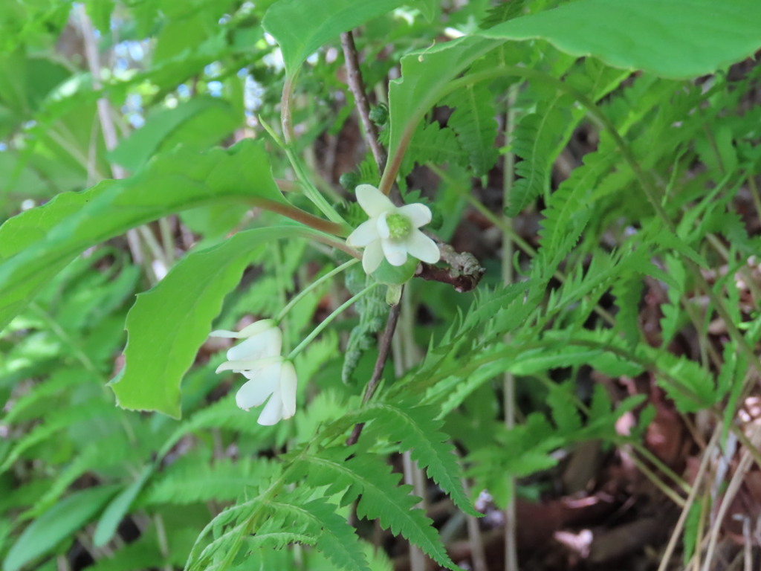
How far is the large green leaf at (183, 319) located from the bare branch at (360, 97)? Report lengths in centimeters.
About 5.5 centimeters.
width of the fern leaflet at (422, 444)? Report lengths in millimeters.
That'd be about 7 millimeters.
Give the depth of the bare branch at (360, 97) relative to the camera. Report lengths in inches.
It's 6.8 inches away.
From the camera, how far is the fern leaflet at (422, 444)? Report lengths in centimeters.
It's about 15.2 centimeters away.
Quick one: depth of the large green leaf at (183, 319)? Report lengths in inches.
Maybe 6.3 inches.
